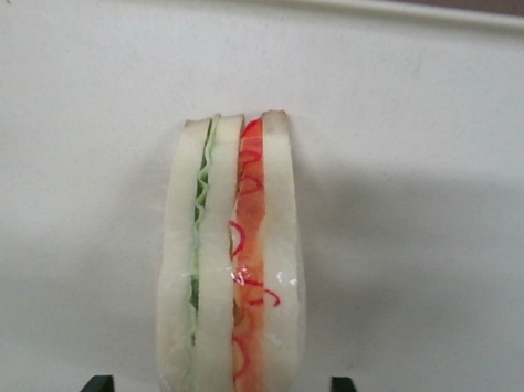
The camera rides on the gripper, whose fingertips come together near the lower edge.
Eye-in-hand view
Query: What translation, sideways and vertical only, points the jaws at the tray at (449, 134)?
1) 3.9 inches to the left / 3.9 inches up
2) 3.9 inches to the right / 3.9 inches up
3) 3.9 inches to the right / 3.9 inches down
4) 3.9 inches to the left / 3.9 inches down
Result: 2
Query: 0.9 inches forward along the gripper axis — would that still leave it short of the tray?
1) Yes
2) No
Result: 1
